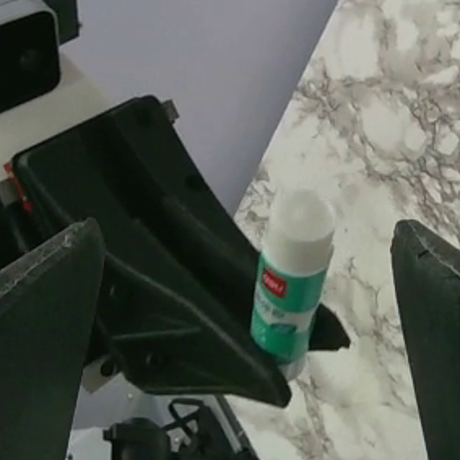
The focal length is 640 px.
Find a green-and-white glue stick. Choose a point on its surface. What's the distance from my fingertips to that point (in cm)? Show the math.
Where the fingertips would meet: pixel (244, 232), depth ≈ 14.9 cm
Green-and-white glue stick: pixel (299, 234), depth ≈ 16.2 cm
Ahead = object depth − fingertip depth = 16.2 − 14.9 = 1.3 cm
Right of the fingertips ≈ 1.3 cm
Down from the fingertips ≈ 0.2 cm
Straight-line distance = √(ahead² + right² + down²) = √(1.3² + 1.3² + 0.2²) = 1.8 cm
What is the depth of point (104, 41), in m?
0.757
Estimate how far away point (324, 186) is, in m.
0.698
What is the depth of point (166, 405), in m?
0.793
